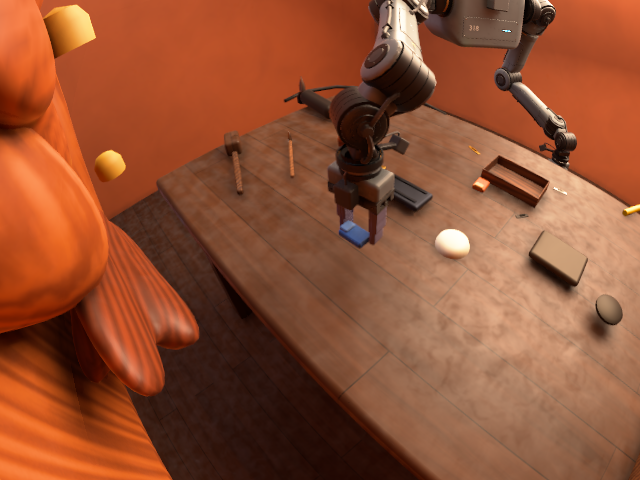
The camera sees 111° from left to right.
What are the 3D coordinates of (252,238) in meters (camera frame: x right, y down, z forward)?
(-0.150, -0.003, 0.727)

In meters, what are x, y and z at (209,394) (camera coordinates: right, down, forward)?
(-0.455, 0.636, 1.210)

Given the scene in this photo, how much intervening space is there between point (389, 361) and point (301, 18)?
2658 millimetres

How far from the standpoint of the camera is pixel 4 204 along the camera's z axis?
0.124 m

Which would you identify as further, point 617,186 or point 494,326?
point 617,186

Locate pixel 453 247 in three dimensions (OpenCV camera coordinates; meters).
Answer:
(0.269, 0.015, 0.629)

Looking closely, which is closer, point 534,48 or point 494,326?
point 494,326

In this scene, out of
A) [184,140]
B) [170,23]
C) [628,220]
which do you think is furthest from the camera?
[184,140]

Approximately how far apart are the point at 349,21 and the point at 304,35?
53.2 cm

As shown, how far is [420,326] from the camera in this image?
540mm

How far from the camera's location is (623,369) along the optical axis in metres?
0.401

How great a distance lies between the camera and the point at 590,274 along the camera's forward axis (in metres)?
0.557

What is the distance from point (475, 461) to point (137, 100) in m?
2.382

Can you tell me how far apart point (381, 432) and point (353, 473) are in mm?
759

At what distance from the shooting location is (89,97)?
1578 millimetres

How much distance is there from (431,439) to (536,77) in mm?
2566

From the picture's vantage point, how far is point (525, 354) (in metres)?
0.471

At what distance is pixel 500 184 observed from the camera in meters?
0.762

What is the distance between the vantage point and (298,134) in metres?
1.045

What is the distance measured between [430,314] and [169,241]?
1.724 metres

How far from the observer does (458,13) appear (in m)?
0.745

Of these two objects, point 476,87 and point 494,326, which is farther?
point 476,87

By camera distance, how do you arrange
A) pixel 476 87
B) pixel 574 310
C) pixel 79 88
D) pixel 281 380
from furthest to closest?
pixel 476 87 → pixel 79 88 → pixel 281 380 → pixel 574 310
